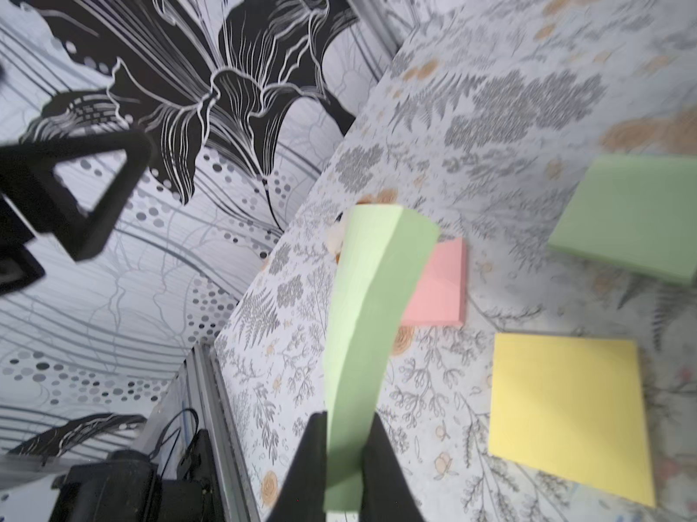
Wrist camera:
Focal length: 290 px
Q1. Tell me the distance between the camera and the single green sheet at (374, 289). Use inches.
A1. 2.7 inches.

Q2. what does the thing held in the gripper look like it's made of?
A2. it looks like a thin piece of paper.

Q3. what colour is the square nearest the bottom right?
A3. yellow

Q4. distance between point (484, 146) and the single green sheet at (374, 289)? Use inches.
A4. 12.5 inches

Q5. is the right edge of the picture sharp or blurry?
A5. a bit blurry

